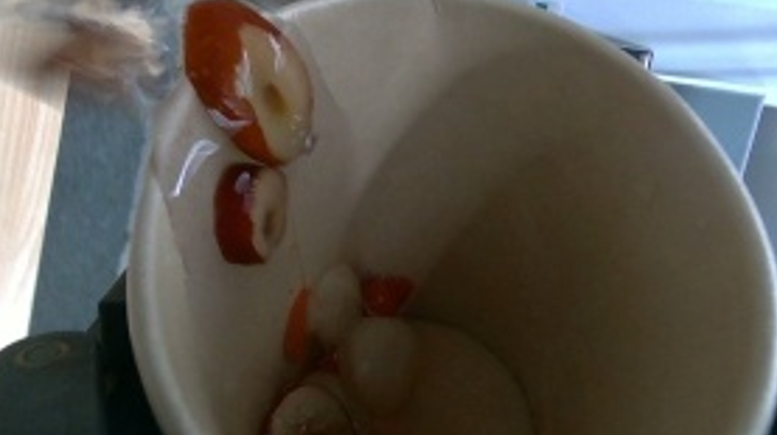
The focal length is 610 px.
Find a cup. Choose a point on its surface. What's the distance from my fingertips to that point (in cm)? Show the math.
Where the fingertips would meet: pixel (408, 243), depth ~ 11.2 cm
Cup: pixel (551, 209), depth ~ 11.4 cm
Ahead = object depth - fingertip depth = 11.4 - 11.2 = 0.2 cm
Right of the fingertips ~ 2.7 cm
Down from the fingertips ~ -0.6 cm
Total distance = sqrt(ahead**2 + right**2 + down**2) = sqrt(0.2**2 + 2.7**2 + (-0.6)**2) = 2.8 cm
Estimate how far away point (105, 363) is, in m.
0.072
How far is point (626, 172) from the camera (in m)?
0.093
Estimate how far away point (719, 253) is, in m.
0.079
